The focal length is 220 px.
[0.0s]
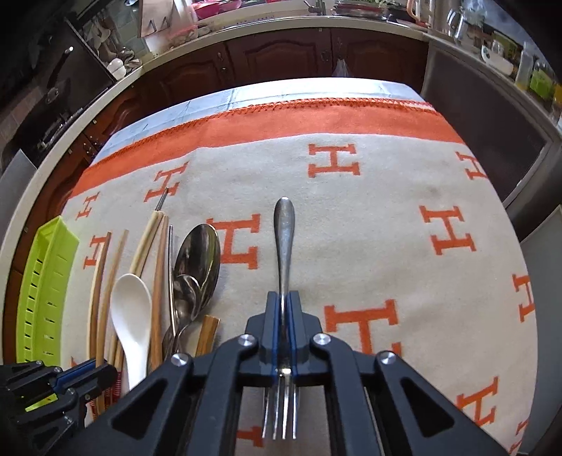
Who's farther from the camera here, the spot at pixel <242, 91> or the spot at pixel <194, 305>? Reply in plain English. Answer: Farther: the spot at pixel <242, 91>
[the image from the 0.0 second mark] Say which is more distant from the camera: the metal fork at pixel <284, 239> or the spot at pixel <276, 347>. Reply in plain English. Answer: The metal fork at pixel <284, 239> sits farther back.
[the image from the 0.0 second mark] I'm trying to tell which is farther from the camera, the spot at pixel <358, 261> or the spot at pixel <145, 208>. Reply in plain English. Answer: It would be the spot at pixel <145, 208>.
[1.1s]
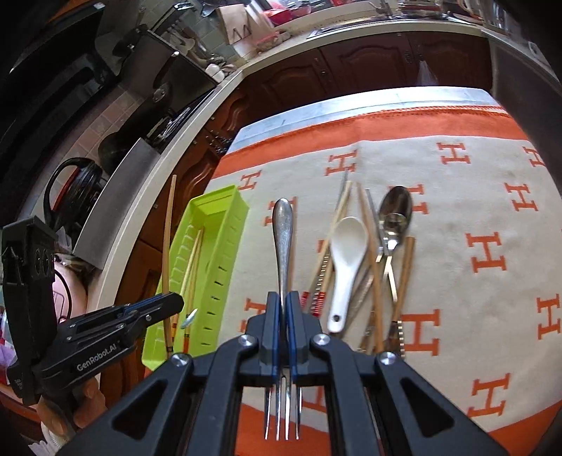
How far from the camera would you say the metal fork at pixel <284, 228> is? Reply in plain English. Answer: Roughly 14.8 cm.
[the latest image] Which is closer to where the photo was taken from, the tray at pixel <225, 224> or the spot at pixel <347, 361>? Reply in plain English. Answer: Going with the spot at pixel <347, 361>.
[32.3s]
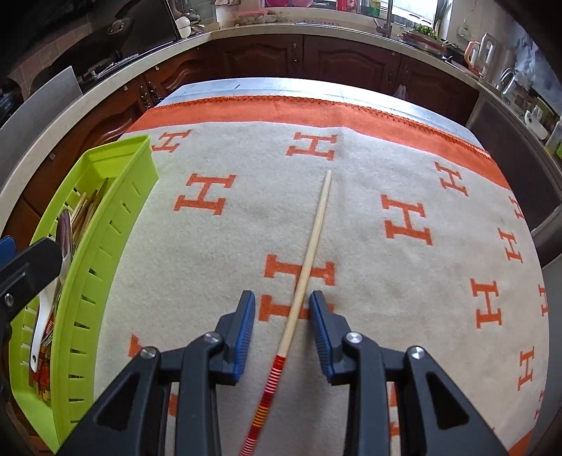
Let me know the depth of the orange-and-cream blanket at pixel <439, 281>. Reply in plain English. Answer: Its depth is about 13.1 cm.
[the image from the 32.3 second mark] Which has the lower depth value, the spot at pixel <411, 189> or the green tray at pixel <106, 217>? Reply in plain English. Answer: That would be the green tray at pixel <106, 217>.
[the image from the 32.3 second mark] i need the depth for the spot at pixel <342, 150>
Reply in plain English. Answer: It's 19.7 cm away.
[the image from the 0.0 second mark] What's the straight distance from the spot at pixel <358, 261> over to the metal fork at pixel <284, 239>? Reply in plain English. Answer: Looks like 5.2 cm.
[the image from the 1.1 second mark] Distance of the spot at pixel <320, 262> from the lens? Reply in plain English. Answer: 23.2 cm.
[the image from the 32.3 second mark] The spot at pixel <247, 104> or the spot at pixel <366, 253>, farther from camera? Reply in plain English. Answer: The spot at pixel <247, 104> lies farther out.
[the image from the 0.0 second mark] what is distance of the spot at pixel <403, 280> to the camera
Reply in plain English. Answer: Looks like 12.3 cm.
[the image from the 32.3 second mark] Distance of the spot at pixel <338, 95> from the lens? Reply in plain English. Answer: The spot at pixel <338, 95> sits about 28.6 cm away.
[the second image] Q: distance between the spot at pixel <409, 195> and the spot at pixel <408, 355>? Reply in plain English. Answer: Somewhere around 15.8 cm.
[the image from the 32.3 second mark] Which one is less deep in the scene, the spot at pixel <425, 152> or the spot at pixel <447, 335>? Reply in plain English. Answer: The spot at pixel <447, 335>.
